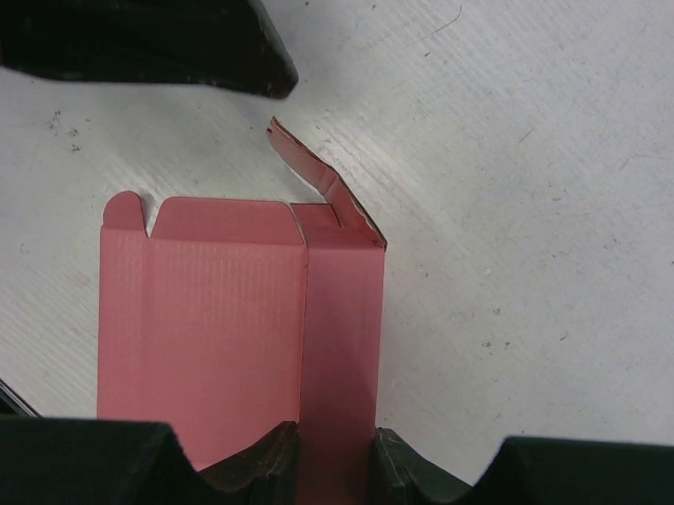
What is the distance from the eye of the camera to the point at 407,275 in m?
0.20

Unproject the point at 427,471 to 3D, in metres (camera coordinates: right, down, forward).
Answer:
(0.019, 0.044, 0.083)

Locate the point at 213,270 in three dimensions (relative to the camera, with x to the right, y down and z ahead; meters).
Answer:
(-0.055, 0.009, 0.186)

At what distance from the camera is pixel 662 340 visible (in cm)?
20.9

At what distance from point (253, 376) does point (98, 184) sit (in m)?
0.12

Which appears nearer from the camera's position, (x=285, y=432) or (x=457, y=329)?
(x=285, y=432)

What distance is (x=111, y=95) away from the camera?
195 millimetres

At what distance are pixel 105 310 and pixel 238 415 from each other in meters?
0.08

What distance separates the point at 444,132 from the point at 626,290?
0.400 ft

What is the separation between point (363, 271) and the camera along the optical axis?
0.376 feet

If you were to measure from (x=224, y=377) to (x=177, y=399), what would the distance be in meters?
0.03

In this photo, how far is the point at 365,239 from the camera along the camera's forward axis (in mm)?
125

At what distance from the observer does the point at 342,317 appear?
4.48 inches

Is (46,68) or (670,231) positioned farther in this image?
(670,231)

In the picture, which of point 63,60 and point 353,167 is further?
point 353,167

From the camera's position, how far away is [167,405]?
190 mm

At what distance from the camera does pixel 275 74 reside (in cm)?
11.8

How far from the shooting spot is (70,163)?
197mm

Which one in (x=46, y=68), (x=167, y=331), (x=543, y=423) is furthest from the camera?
(x=543, y=423)

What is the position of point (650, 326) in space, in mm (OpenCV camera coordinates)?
(161, 39, 208)

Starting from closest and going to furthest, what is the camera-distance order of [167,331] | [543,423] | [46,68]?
[46,68]
[167,331]
[543,423]

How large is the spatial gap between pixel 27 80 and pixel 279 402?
0.19m
